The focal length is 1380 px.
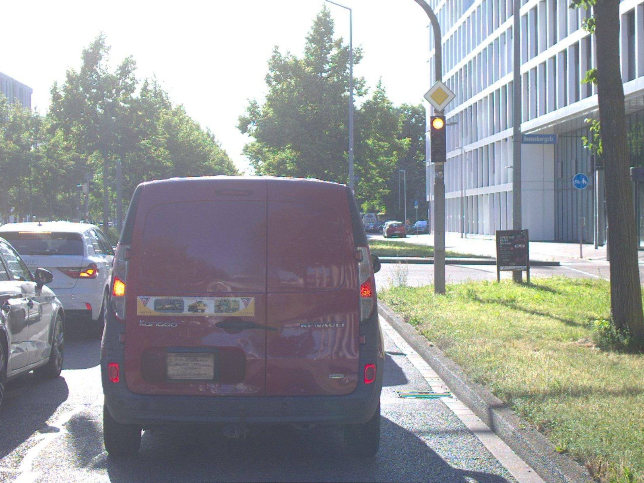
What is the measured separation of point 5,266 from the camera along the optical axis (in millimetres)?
11099

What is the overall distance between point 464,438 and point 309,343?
2139 mm

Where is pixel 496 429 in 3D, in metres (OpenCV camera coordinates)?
(1.30, 1.39, 10.29)

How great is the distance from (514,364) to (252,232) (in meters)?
5.37

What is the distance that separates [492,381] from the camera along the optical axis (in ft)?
38.7

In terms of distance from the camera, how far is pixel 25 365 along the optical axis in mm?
11026

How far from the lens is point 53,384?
12.5 metres

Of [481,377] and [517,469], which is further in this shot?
[481,377]

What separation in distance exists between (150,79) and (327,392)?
62.6 m

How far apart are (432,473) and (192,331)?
170 cm

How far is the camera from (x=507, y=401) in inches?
427

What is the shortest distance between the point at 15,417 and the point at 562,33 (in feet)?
217

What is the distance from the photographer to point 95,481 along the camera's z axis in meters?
8.01

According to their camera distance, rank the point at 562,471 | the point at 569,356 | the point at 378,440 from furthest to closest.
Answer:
the point at 569,356
the point at 378,440
the point at 562,471

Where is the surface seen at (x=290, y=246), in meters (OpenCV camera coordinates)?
(-0.19, 0.03, 8.23)

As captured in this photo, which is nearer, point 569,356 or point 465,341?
point 569,356

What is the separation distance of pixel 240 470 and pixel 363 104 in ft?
194

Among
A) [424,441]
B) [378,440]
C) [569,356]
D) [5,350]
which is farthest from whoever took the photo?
[569,356]

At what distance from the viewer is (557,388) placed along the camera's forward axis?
11.1 meters

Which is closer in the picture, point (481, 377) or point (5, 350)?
point (5, 350)

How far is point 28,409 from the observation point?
10981mm

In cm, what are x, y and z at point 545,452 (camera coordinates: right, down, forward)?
(139, 130, 860)

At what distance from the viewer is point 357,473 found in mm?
8411
